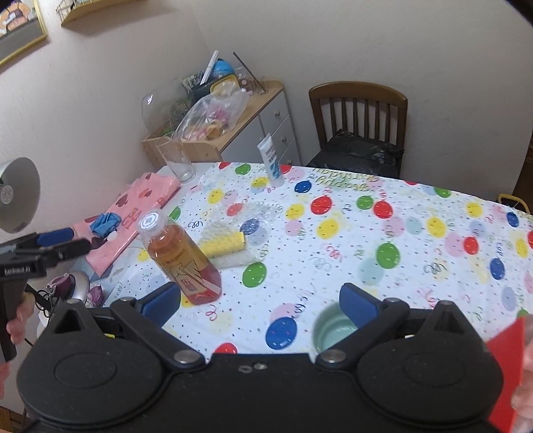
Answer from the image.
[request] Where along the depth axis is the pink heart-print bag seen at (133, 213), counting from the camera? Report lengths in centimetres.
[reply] Roughly 65.4 cm.
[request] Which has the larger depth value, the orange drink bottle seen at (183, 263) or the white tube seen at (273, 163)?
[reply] That would be the white tube.
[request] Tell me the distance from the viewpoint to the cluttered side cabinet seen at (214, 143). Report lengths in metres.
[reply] That's 0.764 m.
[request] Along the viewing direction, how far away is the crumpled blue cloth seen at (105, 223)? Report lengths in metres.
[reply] 0.637 m or so.
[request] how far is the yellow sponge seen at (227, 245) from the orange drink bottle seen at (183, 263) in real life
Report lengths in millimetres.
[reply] approx 141 mm
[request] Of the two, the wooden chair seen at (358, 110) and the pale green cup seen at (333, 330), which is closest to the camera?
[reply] I'd say the pale green cup.
